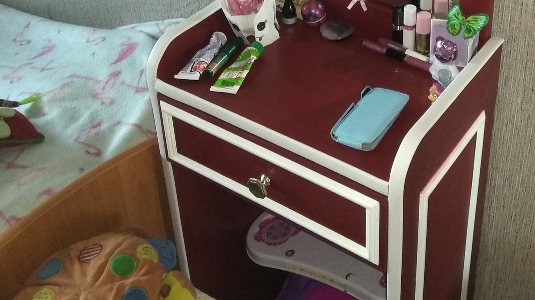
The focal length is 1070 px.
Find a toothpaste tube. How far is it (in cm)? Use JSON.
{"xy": [238, 70], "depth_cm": 160.2}
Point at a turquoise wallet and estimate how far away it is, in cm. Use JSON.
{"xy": [368, 118], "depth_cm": 147.9}
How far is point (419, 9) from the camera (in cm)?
161.9
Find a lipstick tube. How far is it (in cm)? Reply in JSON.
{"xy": [395, 54], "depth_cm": 162.6}
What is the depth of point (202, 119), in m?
1.57
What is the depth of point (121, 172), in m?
1.79
